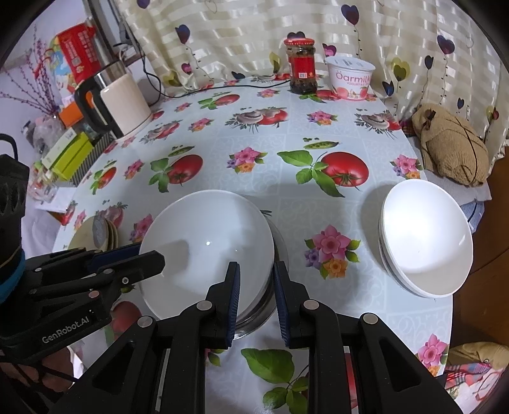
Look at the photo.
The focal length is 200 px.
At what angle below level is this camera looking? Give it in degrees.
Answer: 54
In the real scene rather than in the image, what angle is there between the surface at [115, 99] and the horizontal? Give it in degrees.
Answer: 89
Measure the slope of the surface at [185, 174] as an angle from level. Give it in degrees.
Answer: 0
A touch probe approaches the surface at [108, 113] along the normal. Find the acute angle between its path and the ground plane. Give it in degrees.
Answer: 5
